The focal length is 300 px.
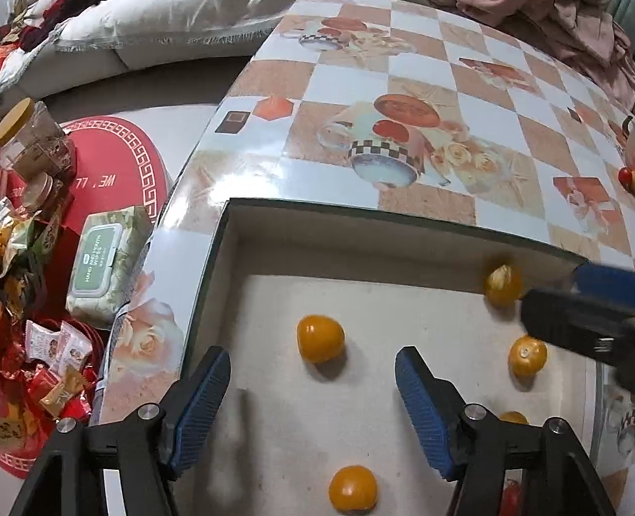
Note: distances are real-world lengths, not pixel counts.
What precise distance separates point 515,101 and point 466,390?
11.27 inches

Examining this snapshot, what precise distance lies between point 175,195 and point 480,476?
8.14 inches

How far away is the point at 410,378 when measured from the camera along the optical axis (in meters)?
0.099

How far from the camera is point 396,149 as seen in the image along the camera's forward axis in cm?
19.7

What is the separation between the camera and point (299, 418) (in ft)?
0.418

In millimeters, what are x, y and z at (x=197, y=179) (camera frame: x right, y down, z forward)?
(-79, -53, 185)

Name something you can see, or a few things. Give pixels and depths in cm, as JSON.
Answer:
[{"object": "shallow box", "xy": [359, 221], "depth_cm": 14.2}]

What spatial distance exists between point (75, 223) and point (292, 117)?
0.440m

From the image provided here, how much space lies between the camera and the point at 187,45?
31.81 inches

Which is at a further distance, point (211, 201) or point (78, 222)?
point (78, 222)

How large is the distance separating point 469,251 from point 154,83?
1477 mm

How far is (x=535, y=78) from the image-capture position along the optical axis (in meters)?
0.270

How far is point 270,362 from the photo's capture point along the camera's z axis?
13.9 centimetres

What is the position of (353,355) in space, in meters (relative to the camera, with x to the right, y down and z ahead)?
(0.018, 0.047, 0.141)

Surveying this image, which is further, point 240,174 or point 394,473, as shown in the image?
point 240,174

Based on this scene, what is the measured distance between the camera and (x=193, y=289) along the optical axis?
15.6cm

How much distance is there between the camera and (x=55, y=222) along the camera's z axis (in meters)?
0.296

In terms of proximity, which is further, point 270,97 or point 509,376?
point 270,97
